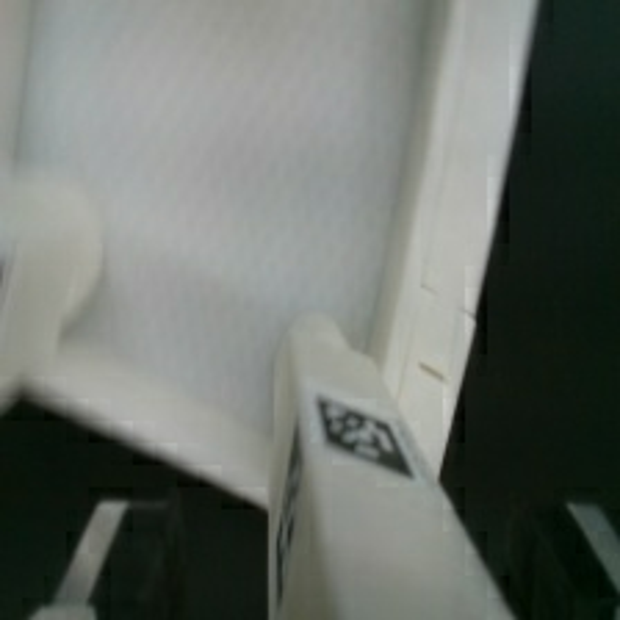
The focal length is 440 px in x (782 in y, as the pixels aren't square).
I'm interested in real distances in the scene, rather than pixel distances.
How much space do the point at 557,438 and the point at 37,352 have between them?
210mm

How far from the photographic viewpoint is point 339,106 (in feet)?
0.565

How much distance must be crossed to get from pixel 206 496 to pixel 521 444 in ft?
0.459

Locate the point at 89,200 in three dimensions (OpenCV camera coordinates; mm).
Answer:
(-84, -22, 165)

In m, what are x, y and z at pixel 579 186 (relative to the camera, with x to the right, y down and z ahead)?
(0.113, -0.028, 0.188)

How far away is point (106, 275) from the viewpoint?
16.9 cm

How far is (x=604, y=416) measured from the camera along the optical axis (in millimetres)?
201

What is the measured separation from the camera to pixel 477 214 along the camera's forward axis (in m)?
0.156

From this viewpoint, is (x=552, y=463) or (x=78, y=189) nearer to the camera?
(x=78, y=189)

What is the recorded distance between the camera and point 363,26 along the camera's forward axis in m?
0.170

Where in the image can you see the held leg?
(355, 458)

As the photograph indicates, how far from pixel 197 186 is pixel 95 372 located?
0.054 metres

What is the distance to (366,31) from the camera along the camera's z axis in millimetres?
170

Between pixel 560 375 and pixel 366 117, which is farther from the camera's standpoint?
pixel 560 375

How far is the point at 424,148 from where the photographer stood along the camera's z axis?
0.530ft

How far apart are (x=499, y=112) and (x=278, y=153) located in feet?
0.266

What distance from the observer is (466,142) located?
15.3 centimetres
